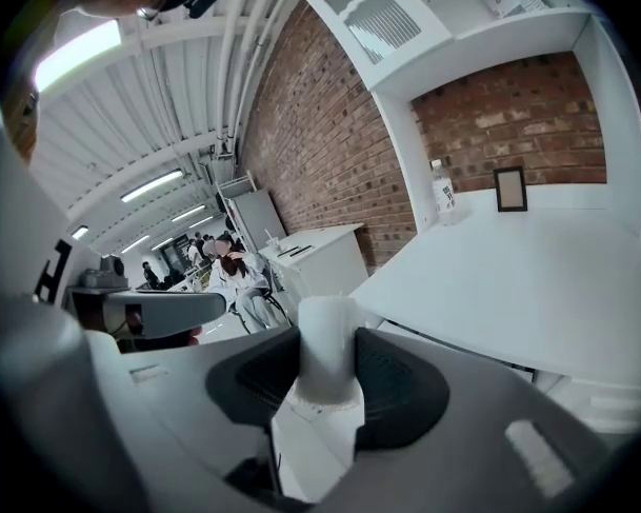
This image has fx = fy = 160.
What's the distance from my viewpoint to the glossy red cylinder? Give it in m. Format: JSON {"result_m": null}
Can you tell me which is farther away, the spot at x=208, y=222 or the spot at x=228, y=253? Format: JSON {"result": "spot at x=208, y=222"}
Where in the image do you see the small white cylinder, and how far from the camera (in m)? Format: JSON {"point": [326, 341], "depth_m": 0.09}
